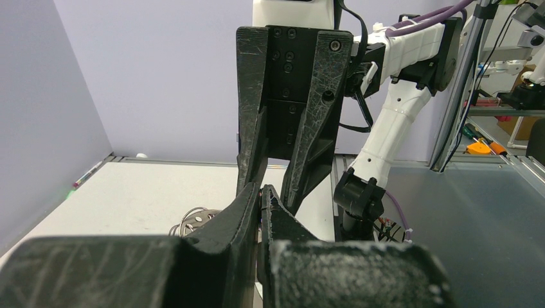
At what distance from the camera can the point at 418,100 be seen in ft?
1.567

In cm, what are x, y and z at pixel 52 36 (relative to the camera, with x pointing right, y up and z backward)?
(-57.7, 31.8, -72.5)

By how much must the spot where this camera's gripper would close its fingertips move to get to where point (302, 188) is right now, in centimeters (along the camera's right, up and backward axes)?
(2.4, -0.2, -2.0)

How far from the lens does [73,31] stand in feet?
2.523

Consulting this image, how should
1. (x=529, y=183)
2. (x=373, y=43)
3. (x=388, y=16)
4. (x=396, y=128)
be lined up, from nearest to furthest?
1. (x=373, y=43)
2. (x=396, y=128)
3. (x=388, y=16)
4. (x=529, y=183)

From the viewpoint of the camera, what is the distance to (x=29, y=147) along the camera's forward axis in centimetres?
68.1

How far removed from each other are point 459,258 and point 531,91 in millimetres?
990

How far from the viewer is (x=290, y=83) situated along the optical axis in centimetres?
20.1

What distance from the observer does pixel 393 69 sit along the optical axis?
0.376 metres

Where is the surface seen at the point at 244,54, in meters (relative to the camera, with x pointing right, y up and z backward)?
(-0.018, 0.069, -0.186)

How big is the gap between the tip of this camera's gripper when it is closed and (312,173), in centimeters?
6.5

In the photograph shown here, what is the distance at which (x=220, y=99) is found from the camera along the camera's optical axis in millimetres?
811

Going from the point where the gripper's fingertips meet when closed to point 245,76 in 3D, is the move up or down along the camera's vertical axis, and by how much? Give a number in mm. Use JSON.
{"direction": "up", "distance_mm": 71}

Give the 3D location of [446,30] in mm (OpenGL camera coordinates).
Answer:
(268, 193, -418)

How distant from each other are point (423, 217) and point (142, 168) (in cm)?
78.2

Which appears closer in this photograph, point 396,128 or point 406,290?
point 406,290

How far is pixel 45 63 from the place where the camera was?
2.330 ft

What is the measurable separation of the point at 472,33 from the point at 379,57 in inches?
17.17

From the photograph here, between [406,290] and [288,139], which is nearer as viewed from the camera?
[406,290]

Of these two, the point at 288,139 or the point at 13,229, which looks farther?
the point at 13,229

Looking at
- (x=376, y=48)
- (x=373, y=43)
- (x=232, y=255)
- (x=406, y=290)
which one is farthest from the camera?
(x=373, y=43)

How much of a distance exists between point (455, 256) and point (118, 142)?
1.008 metres

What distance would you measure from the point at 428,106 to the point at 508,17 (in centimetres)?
23.5

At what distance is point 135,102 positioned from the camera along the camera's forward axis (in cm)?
85.7

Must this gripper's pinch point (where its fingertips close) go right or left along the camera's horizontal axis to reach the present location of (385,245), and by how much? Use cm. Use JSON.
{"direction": "right", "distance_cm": 1.9}

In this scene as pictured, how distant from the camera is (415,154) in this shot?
804mm

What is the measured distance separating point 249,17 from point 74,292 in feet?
2.460
